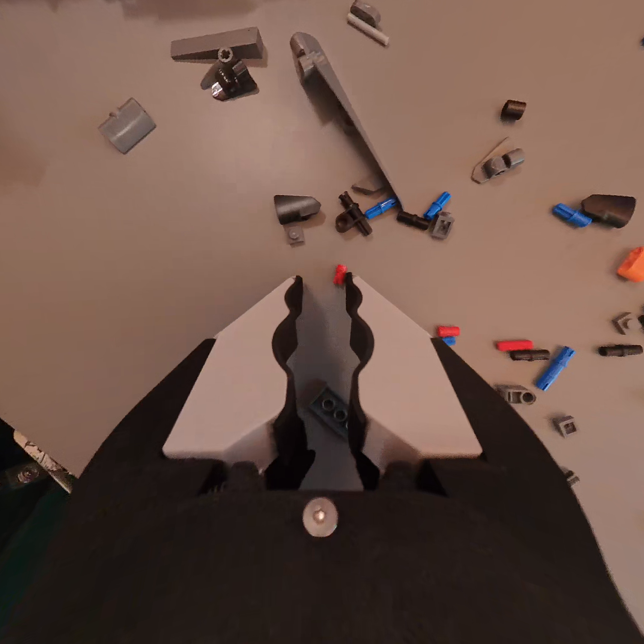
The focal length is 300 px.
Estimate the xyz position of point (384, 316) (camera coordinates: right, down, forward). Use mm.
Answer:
(21, -2, 103)

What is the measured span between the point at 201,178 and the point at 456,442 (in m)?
0.17

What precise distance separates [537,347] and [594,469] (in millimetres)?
65

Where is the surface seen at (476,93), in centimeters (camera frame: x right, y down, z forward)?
(7.6, -11.2, 14.2)

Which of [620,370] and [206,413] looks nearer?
[206,413]

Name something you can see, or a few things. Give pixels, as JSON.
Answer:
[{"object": "red pin", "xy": [340, 273]}]

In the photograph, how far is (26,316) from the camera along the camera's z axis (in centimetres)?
17.1

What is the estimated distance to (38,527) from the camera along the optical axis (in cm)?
18.2

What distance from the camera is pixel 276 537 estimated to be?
0.05 meters

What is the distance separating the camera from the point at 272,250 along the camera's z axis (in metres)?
0.16

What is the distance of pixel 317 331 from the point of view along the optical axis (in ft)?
0.52

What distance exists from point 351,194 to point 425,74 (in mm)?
68

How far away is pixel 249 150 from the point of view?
0.506ft

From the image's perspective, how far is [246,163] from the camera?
0.508 feet

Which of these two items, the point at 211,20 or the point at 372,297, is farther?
the point at 211,20

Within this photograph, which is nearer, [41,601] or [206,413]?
[41,601]

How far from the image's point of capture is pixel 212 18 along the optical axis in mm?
150

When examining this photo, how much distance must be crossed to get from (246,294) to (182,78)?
11.9 centimetres
